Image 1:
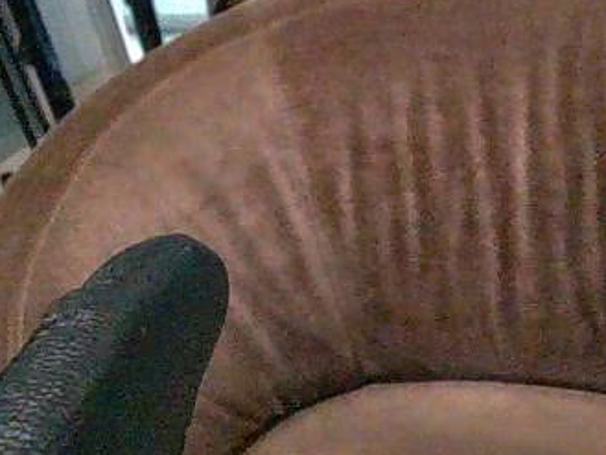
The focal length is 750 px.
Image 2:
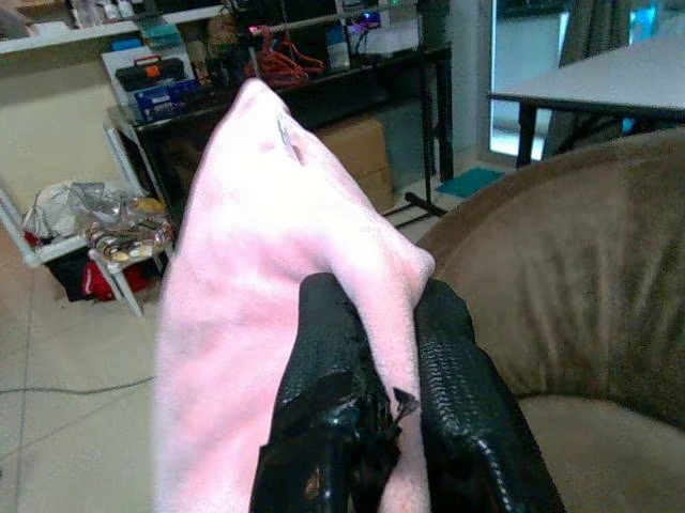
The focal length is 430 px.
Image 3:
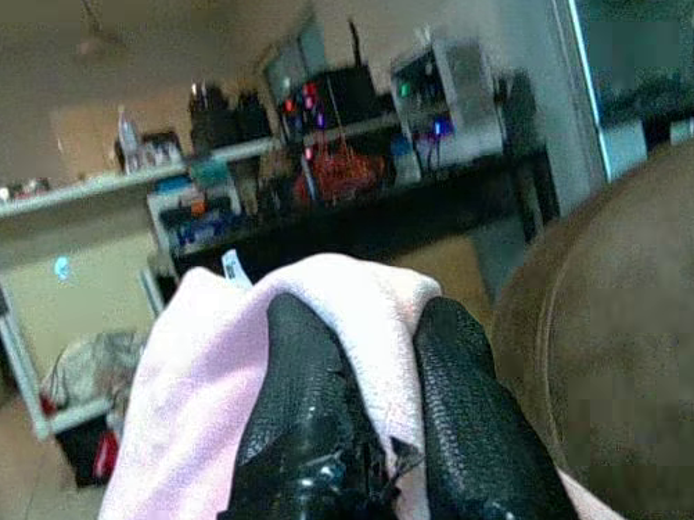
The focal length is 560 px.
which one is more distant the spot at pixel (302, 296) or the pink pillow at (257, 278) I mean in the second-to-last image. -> The pink pillow at (257, 278)
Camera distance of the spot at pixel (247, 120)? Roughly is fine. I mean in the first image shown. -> About 66 cm
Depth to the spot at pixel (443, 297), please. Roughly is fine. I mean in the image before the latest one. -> About 8 cm
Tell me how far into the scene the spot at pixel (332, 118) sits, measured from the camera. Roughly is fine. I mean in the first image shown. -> About 66 cm
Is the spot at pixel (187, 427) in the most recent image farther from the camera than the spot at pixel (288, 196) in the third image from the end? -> Nope
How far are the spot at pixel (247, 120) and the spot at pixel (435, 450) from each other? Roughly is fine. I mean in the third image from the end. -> About 33 cm
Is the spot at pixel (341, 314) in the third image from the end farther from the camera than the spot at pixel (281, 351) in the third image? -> Yep
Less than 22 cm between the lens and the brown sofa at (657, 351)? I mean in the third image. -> Nope
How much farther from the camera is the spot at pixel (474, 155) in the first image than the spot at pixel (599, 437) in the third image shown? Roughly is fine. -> 13 cm
